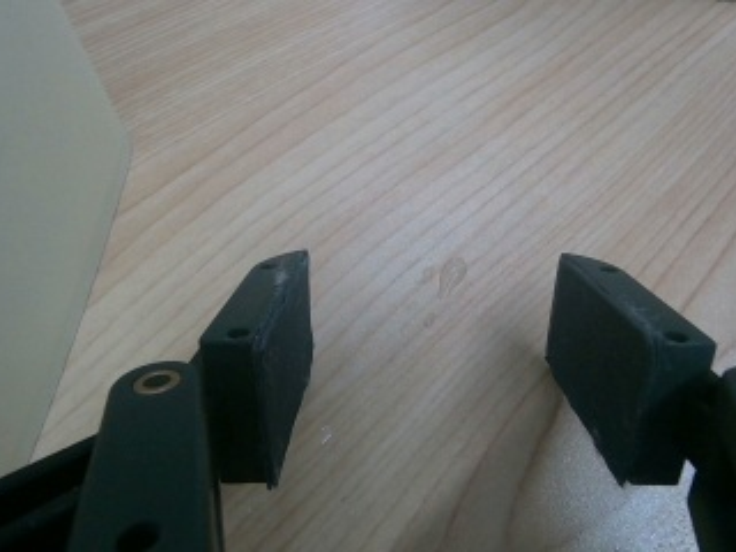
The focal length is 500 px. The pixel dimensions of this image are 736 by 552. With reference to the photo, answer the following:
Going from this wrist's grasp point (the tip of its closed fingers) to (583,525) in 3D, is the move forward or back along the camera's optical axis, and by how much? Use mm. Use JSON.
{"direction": "back", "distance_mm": 21}

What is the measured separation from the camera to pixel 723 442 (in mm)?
61

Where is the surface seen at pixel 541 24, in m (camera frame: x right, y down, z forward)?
(0.059, -0.086, 0.168)

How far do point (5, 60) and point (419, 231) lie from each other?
9.1 centimetres

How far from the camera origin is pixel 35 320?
0.10m

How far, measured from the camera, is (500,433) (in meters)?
0.10

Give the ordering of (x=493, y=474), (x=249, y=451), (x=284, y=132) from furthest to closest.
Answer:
(x=284, y=132) → (x=493, y=474) → (x=249, y=451)

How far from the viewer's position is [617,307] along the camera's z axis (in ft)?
0.24

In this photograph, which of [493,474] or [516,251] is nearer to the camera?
[493,474]

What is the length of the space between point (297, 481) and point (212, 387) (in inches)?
1.47

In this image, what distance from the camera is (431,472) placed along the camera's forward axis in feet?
0.32

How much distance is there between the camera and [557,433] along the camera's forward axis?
0.10 meters

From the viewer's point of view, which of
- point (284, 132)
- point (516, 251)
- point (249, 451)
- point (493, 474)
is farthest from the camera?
point (284, 132)

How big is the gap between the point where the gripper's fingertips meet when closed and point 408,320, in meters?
0.005

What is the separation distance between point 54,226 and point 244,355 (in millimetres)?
66

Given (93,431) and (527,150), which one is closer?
(93,431)

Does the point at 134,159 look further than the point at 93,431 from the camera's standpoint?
Yes

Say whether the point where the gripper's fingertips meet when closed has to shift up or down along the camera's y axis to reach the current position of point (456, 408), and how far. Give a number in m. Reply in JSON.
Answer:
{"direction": "down", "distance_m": 0.020}

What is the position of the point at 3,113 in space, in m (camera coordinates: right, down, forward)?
(-0.066, -0.030, 0.093)

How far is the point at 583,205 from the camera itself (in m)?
0.13

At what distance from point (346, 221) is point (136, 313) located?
0.05 meters

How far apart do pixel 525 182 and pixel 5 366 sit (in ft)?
0.40

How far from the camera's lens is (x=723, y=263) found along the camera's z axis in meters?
0.12

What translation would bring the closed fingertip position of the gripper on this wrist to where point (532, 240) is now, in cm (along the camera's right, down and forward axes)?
(2.7, -1.7, 1.1)

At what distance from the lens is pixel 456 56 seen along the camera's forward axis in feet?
0.53

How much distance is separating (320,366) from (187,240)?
0.160ft

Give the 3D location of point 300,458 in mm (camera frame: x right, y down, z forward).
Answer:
(-13, 36, 100)
